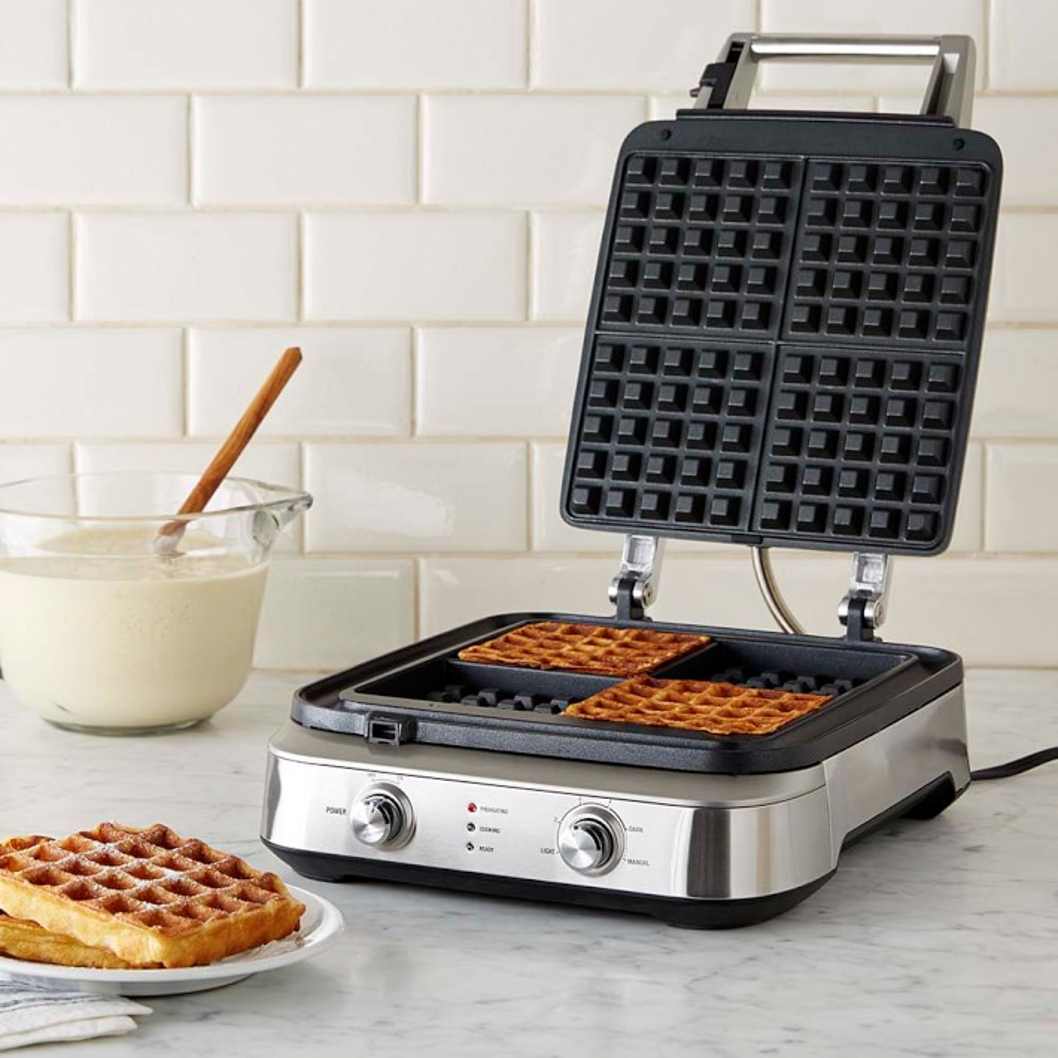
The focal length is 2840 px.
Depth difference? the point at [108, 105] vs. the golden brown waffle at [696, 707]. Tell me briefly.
50 centimetres more distance.
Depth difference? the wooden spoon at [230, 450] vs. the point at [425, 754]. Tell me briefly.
42 centimetres more distance.
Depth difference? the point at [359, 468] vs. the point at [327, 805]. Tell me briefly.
58 centimetres more distance.
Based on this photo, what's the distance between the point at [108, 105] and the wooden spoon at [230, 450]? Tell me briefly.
Around 32 centimetres.
